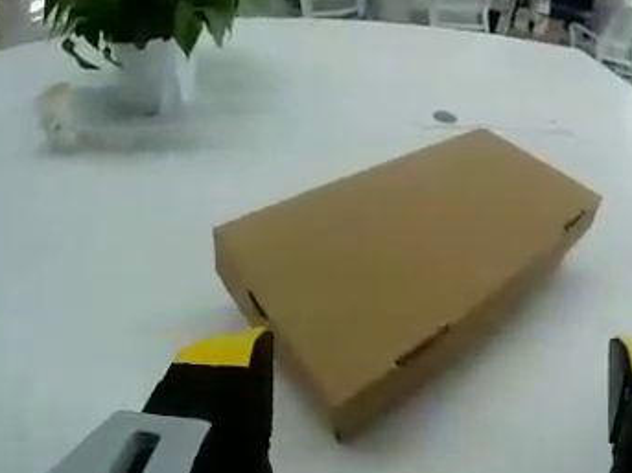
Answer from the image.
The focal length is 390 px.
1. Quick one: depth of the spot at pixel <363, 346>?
~20.5cm
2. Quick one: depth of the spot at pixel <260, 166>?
~47.7cm
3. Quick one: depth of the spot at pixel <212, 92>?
~63.2cm
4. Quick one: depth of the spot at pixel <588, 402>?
~24.3cm
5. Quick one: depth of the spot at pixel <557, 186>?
~29.8cm
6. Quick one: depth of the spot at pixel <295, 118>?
~56.2cm
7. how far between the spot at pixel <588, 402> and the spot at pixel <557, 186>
~19.7cm
